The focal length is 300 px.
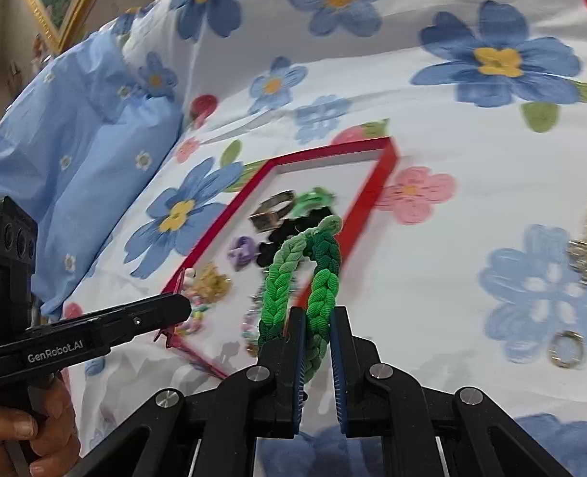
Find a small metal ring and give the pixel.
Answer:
(566, 349)

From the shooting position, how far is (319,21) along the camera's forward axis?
1.443ft

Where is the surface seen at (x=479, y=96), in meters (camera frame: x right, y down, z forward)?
(0.241, -0.189, 0.300)

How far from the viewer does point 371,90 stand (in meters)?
0.42

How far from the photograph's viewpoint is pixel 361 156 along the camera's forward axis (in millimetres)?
350

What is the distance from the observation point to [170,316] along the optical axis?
18.2cm

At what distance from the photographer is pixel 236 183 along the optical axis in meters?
0.47

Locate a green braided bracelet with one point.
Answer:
[304,279]

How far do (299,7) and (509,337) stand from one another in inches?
23.06

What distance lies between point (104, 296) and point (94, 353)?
42.2cm

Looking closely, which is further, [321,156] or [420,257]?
[321,156]

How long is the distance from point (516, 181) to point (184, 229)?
0.47 metres

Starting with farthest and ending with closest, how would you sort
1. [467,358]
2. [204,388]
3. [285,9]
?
[285,9]
[204,388]
[467,358]

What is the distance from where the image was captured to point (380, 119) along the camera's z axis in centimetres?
37.1

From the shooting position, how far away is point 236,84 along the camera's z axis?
62.1cm

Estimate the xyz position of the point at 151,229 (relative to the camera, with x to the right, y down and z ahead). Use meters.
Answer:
(-0.278, -0.017, 0.536)

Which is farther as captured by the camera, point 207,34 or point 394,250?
point 207,34

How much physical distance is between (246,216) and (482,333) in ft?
1.07

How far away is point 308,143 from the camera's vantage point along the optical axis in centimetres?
46.2
